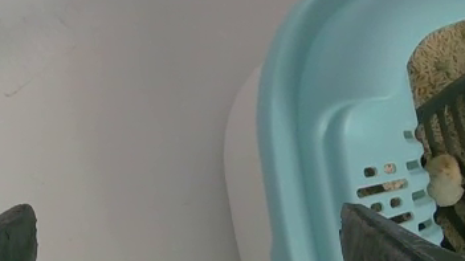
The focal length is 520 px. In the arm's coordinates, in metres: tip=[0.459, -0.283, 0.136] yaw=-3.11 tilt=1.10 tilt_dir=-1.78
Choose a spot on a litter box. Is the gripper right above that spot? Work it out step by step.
Litter box: pixel (325, 113)
Going straight down, the gripper lands at: (88, 229)
Gap right in the image ≈ 0.064 m
Gap up in the image ≈ 0.041 m
Image right, in the arm's axes = (cos(yaw), sin(yaw)) = (cos(-3.11), sin(-3.11)) = (-1.000, -0.032)
Image up, in the arm's axes = (-sin(yaw), cos(yaw)) = (0.032, -1.000)
Move = gap right × image right + gap up × image up = 0.064 × (-1.000, -0.032) + 0.041 × (0.032, -1.000) = (-0.063, -0.043) m
Target = tip + move = (0.459, -0.283) + (-0.063, -0.043) = (0.396, -0.326) m
Distance to move = √((-0.063)² + (-0.043)²) = 0.076 m
Lined up (within 0.02 m)? 0.076 ≥ 0.02, so no
